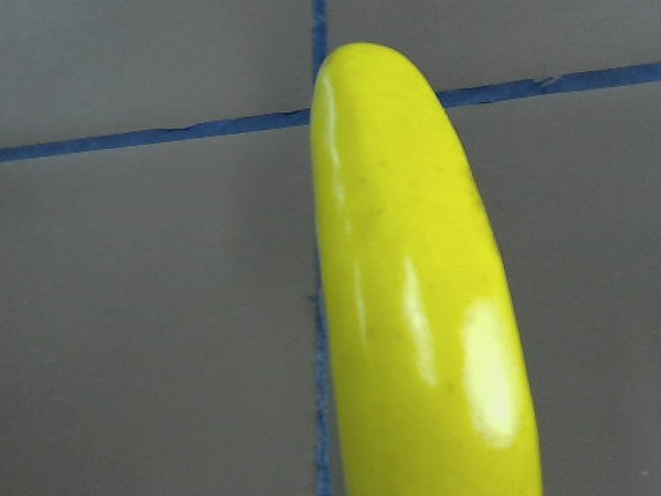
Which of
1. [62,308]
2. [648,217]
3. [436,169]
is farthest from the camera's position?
[62,308]

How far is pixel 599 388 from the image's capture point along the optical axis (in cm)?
30.0

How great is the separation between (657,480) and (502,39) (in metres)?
0.240

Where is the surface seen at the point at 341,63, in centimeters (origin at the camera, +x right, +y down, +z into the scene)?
(0.3, -4.6, 15.5)

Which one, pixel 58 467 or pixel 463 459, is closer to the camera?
pixel 463 459

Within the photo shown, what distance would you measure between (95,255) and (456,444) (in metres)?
0.362

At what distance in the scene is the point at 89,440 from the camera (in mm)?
404

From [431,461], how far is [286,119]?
301 mm

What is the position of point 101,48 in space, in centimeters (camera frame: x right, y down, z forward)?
(-16.0, -13.9, 44.1)

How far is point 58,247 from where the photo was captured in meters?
0.432

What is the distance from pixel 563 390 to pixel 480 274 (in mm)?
215

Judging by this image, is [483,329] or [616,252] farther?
[616,252]

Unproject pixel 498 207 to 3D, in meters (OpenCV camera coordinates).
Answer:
(0.090, -0.022, 0.329)

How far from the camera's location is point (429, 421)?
0.107m

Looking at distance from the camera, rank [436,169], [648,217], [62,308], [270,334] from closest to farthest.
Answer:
[436,169], [648,217], [270,334], [62,308]

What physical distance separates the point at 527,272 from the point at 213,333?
188 mm

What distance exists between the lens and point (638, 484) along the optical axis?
0.947 feet

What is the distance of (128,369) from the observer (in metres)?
0.400

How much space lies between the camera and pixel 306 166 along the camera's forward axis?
0.372m

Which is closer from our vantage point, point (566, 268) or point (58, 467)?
point (566, 268)

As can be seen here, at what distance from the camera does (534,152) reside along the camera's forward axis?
1.065 feet

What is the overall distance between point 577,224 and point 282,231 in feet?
0.548

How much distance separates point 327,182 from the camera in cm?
13.8
